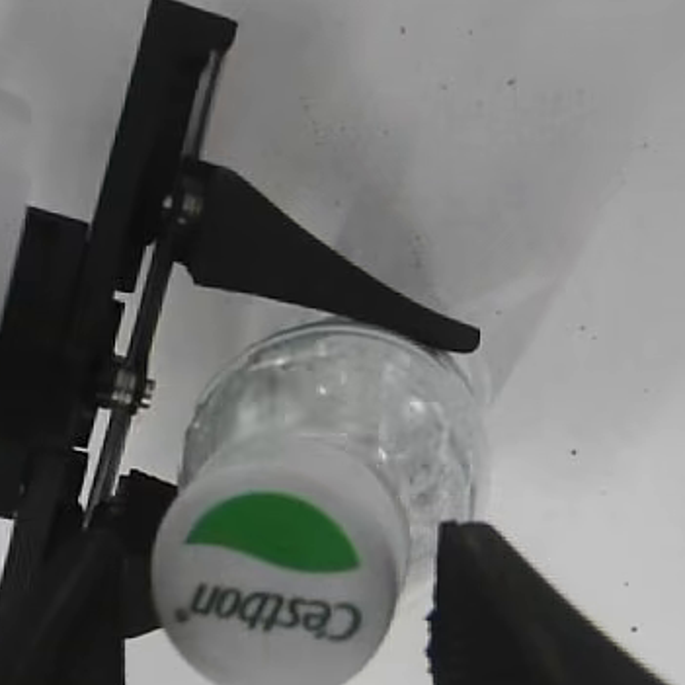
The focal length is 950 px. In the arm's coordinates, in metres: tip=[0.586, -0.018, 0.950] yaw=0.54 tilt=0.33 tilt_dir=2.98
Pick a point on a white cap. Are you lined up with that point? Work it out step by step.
White cap: pixel (282, 566)
Spot straight below the gripper: (289, 582)
Gap right in the picture: about -0.001 m
Gap up in the picture: about 0.002 m
Picture right, in the arm's axes = (cos(yaw), sin(yaw)) = (cos(0.54), sin(0.54)) = (0.858, 0.514)
Picture up, in the arm's axes = (-sin(yaw), cos(yaw)) = (-0.514, 0.858)
Move = gap right * picture right + gap up * picture up = -0.001 * (0.858, 0.514) + 0.002 * (-0.514, 0.858) = (-0.002, 0.001) m
Target = tip + move = (0.586, -0.018) + (-0.002, 0.001) = (0.584, -0.017) m
Length of the move = sqrt((-0.002)^2 + 0.001^2) = 0.002 m
Lined up (within 0.02 m)? 0.002 < 0.02, so yes
